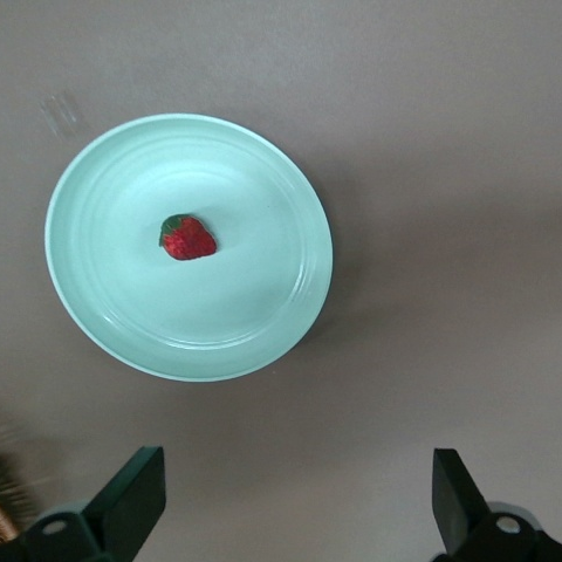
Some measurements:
> Gust hitting the strawberry @ (186, 239) on its centre-facing side: would it move left or right in the photo?
Left
> In a horizontally flipped print of this photo, which half, right or left, should you tell a friend to check for the strawberry @ (186, 239)?
Right
